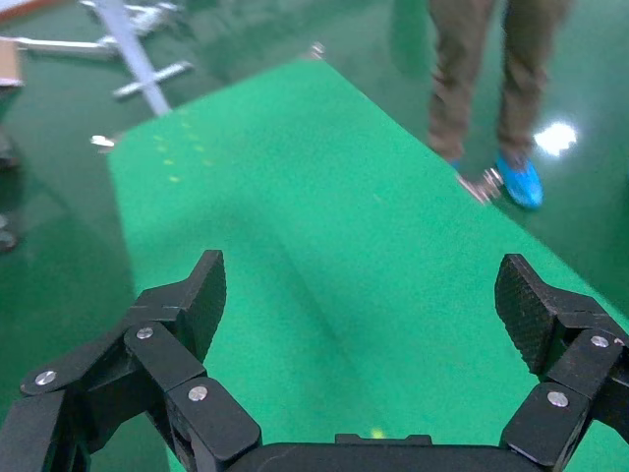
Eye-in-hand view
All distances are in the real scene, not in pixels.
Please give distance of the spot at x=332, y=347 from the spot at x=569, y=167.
1.41 m
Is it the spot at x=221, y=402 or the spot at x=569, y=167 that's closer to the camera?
the spot at x=221, y=402
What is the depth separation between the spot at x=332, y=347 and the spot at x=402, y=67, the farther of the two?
1.67 m
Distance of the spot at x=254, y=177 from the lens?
0.88 m
